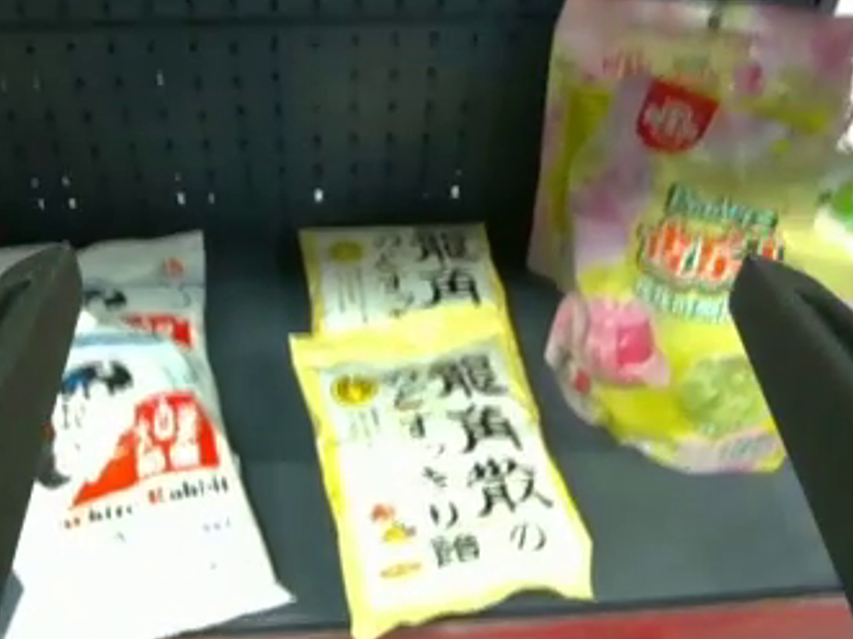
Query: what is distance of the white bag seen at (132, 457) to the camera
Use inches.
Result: Roughly 14.2 inches
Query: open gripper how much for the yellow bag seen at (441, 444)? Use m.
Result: Roughly 0.103 meters
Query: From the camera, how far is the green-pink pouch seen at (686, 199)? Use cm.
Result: Roughly 35.6 centimeters
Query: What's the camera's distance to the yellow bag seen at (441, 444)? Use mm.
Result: Roughly 395 millimeters
